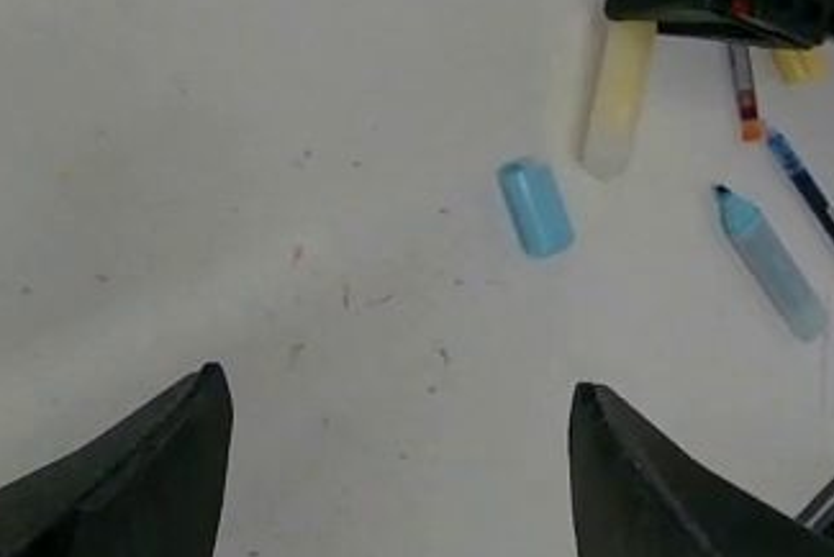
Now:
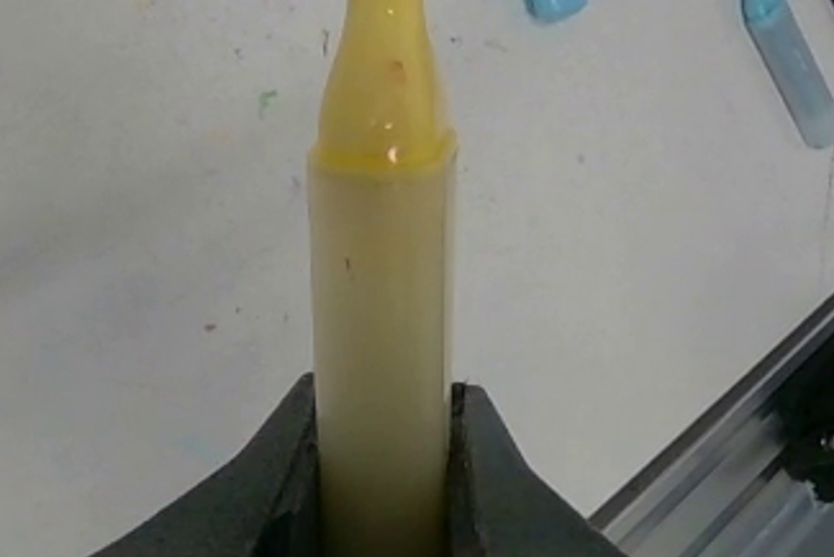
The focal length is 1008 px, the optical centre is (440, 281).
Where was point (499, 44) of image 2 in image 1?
[499, 281]
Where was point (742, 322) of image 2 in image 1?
hidden
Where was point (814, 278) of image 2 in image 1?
[818, 460]
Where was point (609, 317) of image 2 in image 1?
hidden
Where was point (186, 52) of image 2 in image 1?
[227, 318]
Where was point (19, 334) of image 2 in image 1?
out of view
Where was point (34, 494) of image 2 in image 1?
out of view
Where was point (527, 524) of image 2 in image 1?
on the gripper
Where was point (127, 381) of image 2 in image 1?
out of view
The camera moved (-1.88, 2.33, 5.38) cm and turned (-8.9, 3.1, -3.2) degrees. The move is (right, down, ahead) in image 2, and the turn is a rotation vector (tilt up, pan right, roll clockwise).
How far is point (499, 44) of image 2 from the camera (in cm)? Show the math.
In image 1: (499, 281)
Lens distortion: small
Corrected for the turn = (499, 281) rotated by (8.9, -3.1, 3.2) degrees = (449, 125)
Shift in y = 125 - 44 = 81 px
Pixels from centre = 125 - 281 = -156 px
Depth = (focal length * move down - pixels from centre * move ahead) / shift = (1008 * 2.33 - (-156) * 5.38) / 81 = (2348.64 - (-839.28)) / 81 = 3187.92 / 81 = 39.4 cm
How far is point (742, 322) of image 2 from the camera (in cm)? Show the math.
In image 1: hidden, so can't triangulate
Depth ≈ 48.6 cm
